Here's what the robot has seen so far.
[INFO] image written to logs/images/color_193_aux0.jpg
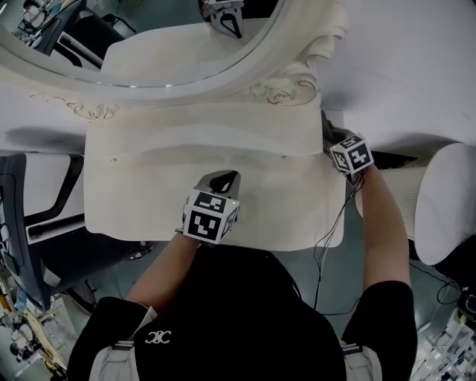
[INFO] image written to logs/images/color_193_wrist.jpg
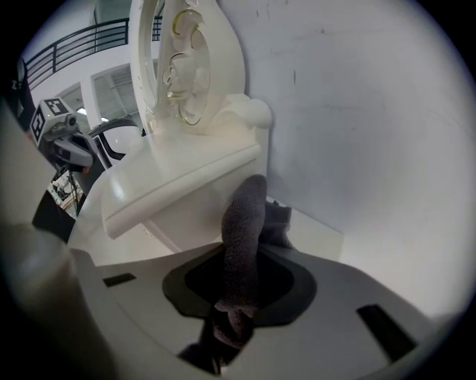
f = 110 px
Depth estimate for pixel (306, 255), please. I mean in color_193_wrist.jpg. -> 6.8 centimetres
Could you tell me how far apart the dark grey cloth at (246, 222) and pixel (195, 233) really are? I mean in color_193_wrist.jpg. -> 5.0 centimetres
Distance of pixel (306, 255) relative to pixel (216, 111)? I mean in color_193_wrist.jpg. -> 15.2 centimetres
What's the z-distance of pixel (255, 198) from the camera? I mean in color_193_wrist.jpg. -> 10.6 centimetres
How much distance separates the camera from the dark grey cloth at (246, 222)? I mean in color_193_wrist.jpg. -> 9.2 centimetres
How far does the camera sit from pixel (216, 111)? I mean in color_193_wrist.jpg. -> 10.3 centimetres
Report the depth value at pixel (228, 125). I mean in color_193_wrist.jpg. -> 10.5 centimetres
